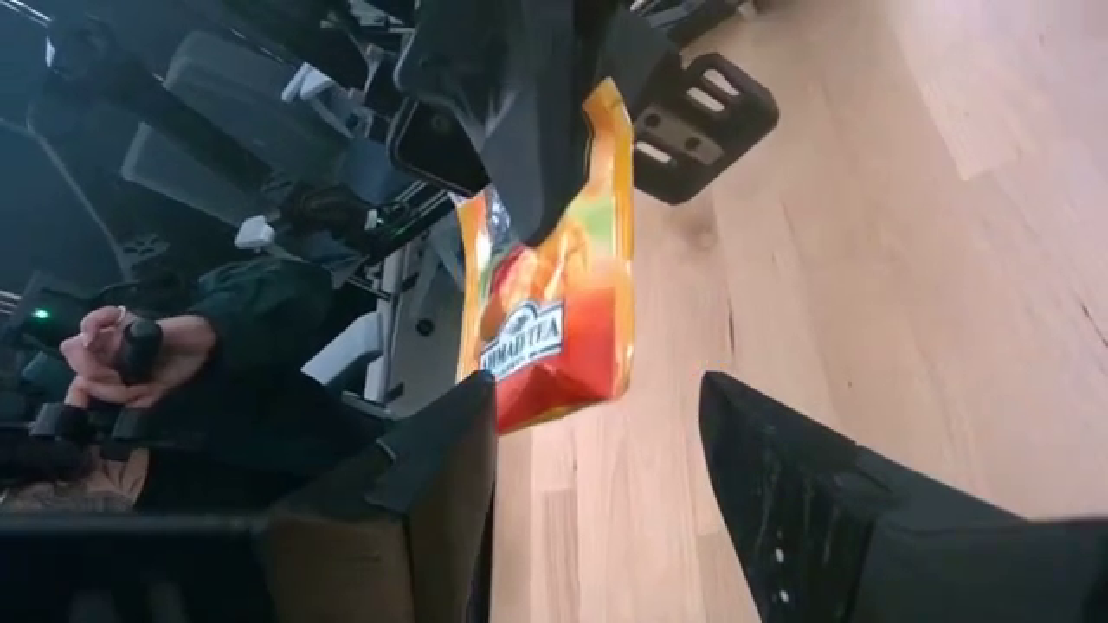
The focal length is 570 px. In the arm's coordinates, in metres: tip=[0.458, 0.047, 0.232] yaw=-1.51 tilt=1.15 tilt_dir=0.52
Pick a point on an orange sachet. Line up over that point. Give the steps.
Orange sachet: at (547, 317)
Spot straight below the gripper: (606, 405)
Error right in the picture ~ -0.012 m
Error up in the picture ~ 0.024 m
Picture right, in the arm's axes = (cos(yaw), sin(yaw)) = (cos(-1.51), sin(-1.51)) = (0.061, -0.998)
Picture up, in the arm's axes = (-sin(yaw), cos(yaw)) = (0.998, 0.061)
Move = error right * picture right + error up * picture up = -0.012 * (0.061, -0.998) + 0.024 * (0.998, 0.061) = (0.023, 0.013) m
Target = tip + move = (0.458, 0.047) + (0.023, 0.013) = (0.481, 0.060) m
Distance to move = sqrt(0.023**2 + 0.013**2) = 0.026 m
Lined up already (within 0.02 m)? 0.026 >= 0.02, so no
